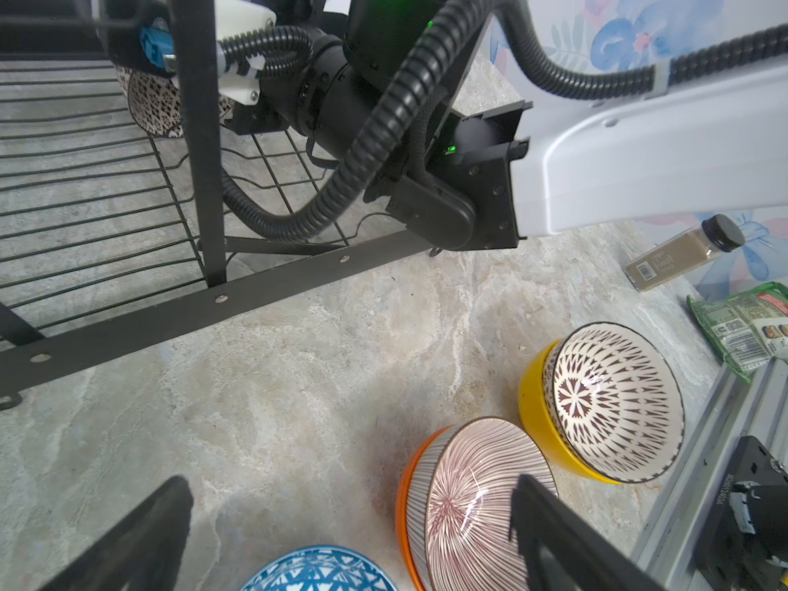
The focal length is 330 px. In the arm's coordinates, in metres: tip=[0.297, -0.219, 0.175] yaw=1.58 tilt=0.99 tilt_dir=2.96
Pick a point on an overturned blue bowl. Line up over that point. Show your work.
Overturned blue bowl: pixel (319, 570)
Going straight down, the gripper lands at: (284, 496)
Gap right in the picture ≈ 0.018 m
Gap up in the picture ≈ -0.035 m
Picture right, in the arm's axes = (cos(yaw), sin(yaw)) = (cos(1.58), sin(1.58)) = (-0.009, 1.000)
Picture up, in the arm's axes = (-sin(yaw), cos(yaw)) = (-1.000, -0.009)
Move = gap right × picture right + gap up × picture up = 0.018 × (-0.009, 1.000) + (-0.035) × (-1.000, -0.009) = (0.035, 0.018) m
New position = tip + move = (0.297, -0.219) + (0.035, 0.018) = (0.332, -0.201) m
Length of the move = √(0.035² + 0.018²) = 0.039 m
Lined up already (within 0.02 m)? 0.039 ≥ 0.02, so no
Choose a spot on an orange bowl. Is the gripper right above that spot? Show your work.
Orange bowl: pixel (403, 506)
Going straight down, the gripper lands at: (284, 496)
Gap right in the picture ≈ 0.067 m
Gap up in the picture ≈ -0.007 m
Picture right, in the arm's axes = (cos(yaw), sin(yaw)) = (cos(1.58), sin(1.58)) = (-0.009, 1.000)
Picture up, in the arm's axes = (-sin(yaw), cos(yaw)) = (-1.000, -0.009)
Move = gap right × picture right + gap up × picture up = 0.067 × (-0.009, 1.000) + (-0.007) × (-1.000, -0.009) = (0.006, 0.067) m
New position = tip + move = (0.297, -0.219) + (0.006, 0.067) = (0.303, -0.152) m
Length of the move = √(0.006² + 0.067²) = 0.067 m
Lined up (within 0.02 m)? 0.067 ≥ 0.02, so no
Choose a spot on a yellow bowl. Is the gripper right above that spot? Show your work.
Yellow bowl: pixel (532, 394)
Going straight down, the gripper lands at: (284, 496)
Gap right in the picture ≈ 0.195 m
Gap up in the picture ≈ 0.066 m
Picture right, in the arm's axes = (cos(yaw), sin(yaw)) = (cos(1.58), sin(1.58)) = (-0.009, 1.000)
Picture up, in the arm's axes = (-sin(yaw), cos(yaw)) = (-1.000, -0.009)
Move = gap right × picture right + gap up × picture up = 0.195 × (-0.009, 1.000) + 0.066 × (-1.000, -0.009) = (-0.068, 0.194) m
New position = tip + move = (0.297, -0.219) + (-0.068, 0.194) = (0.229, -0.025) m
Length of the move = √((-0.068)² + 0.194²) = 0.206 m
Lined up (within 0.02 m)? 0.206 ≥ 0.02, so no
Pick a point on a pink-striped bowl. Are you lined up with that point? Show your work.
Pink-striped bowl: pixel (476, 506)
Going straight down, the gripper lands at: (284, 496)
Gap right in the picture ≈ 0.138 m
Gap up in the picture ≈ -0.008 m
Picture right, in the arm's axes = (cos(yaw), sin(yaw)) = (cos(1.58), sin(1.58)) = (-0.009, 1.000)
Picture up, in the arm's axes = (-sin(yaw), cos(yaw)) = (-1.000, -0.009)
Move = gap right × picture right + gap up × picture up = 0.138 × (-0.009, 1.000) + (-0.008) × (-1.000, -0.009) = (0.007, 0.138) m
New position = tip + move = (0.297, -0.219) + (0.007, 0.138) = (0.304, -0.081) m
Length of the move = √(0.007² + 0.138²) = 0.138 m
Lined up (within 0.02 m)? 0.138 ≥ 0.02, so no
